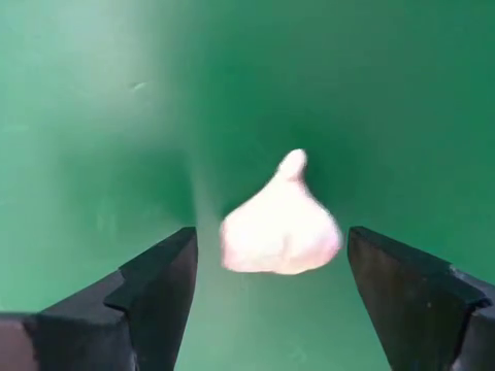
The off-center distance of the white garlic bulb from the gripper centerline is 0.2 cm to the right.
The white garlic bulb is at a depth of 10.4 cm.
